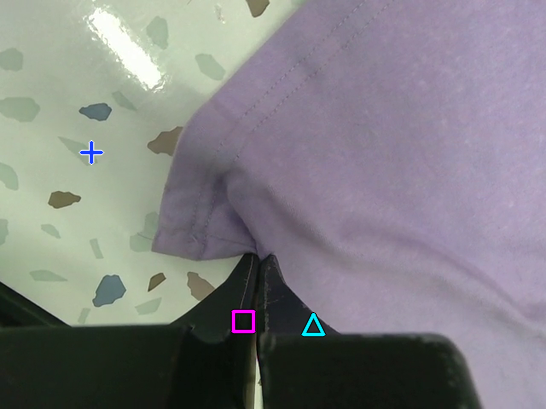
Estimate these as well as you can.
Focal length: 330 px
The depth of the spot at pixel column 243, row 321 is 3 in.
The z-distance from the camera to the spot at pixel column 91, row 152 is 5 in.
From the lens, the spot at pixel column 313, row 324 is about 3 in away.
